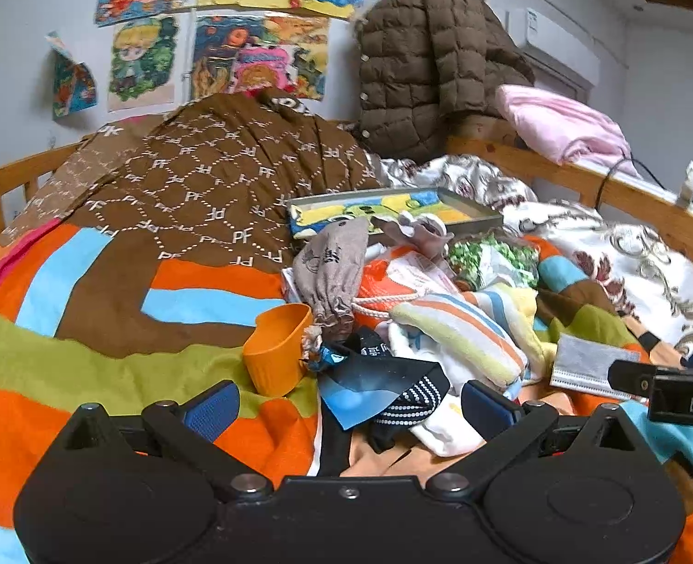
Find a striped towel. Give the pixel, then the depth in mm. If something is missing from the image, reply N/A.
Answer:
(462, 333), 246 millimetres
Guess how far the grey drawstring pouch is from the lens. (in mm)
If something is missing from the image, reply N/A.
Answer:
347
depth of the green-patterned bag
(in mm)
If something is missing from the image, reply N/A.
Answer:
384
Who is nearer to the camera, pixel (575, 126) or pixel (599, 300)?
Answer:
pixel (599, 300)
